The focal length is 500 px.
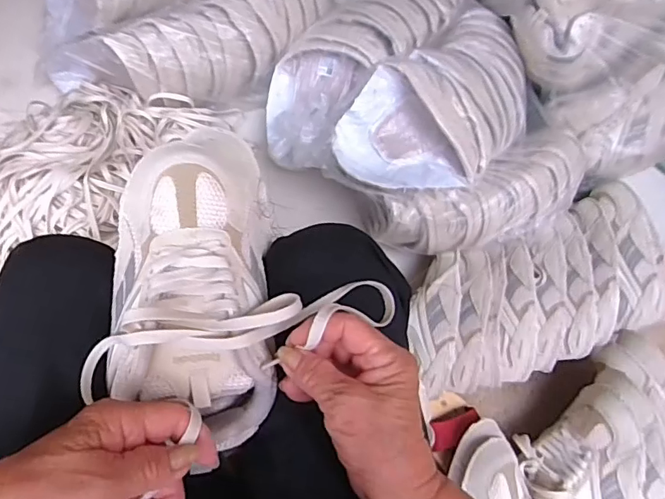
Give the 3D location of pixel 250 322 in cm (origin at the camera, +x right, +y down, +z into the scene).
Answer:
(-5.6, 4.8, 32.6)

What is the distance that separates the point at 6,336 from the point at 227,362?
167 millimetres

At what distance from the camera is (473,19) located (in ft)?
2.52

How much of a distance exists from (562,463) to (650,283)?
279 mm

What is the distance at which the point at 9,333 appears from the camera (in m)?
0.34

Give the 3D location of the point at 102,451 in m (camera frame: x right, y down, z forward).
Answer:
(-0.118, 0.103, 0.246)

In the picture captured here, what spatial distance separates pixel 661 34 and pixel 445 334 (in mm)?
541

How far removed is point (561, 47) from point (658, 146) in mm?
226

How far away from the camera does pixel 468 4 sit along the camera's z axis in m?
0.81

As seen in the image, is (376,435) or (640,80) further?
(640,80)

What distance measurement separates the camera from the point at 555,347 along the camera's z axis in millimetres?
717

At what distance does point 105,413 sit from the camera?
0.847 ft

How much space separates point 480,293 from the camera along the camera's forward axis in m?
0.72

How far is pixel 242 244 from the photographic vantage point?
36.7cm

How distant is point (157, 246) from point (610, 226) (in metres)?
0.69

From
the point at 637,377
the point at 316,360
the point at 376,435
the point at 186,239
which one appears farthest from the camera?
the point at 637,377

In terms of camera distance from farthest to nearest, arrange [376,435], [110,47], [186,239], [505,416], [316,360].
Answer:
1. [505,416]
2. [110,47]
3. [186,239]
4. [316,360]
5. [376,435]

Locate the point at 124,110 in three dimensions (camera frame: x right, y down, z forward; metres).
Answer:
(-0.313, -0.208, 0.712)

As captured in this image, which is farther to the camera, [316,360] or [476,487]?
[476,487]

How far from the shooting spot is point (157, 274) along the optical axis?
32.9 centimetres

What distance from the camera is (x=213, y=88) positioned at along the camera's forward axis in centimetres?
74.5

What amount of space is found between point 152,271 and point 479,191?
18.74 inches

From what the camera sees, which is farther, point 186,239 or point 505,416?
point 505,416
